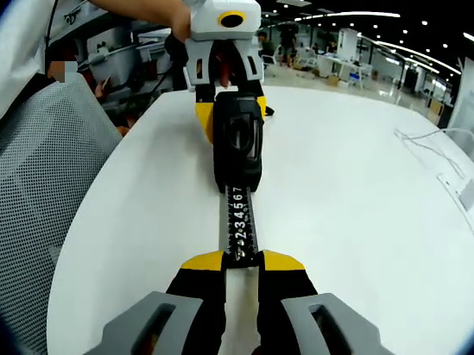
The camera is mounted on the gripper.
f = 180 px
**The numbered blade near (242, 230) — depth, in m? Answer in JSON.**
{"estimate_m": 0.130}

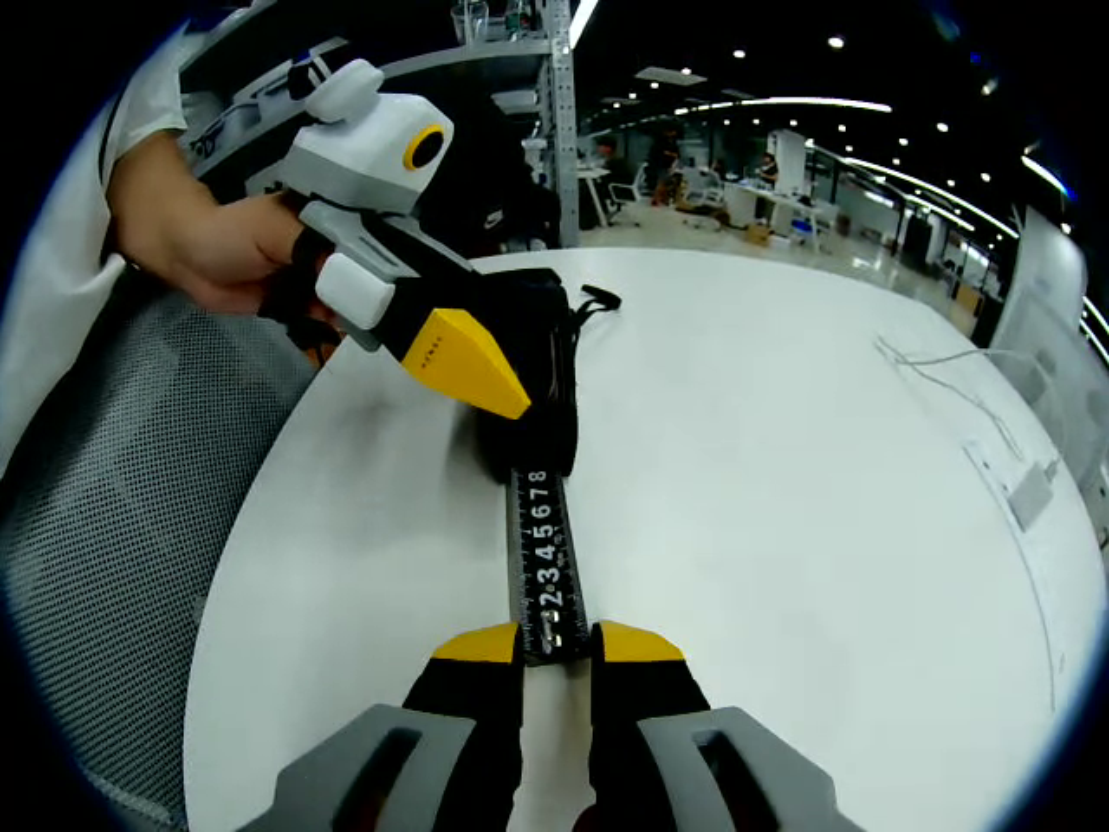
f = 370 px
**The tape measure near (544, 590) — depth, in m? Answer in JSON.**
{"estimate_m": 0.119}

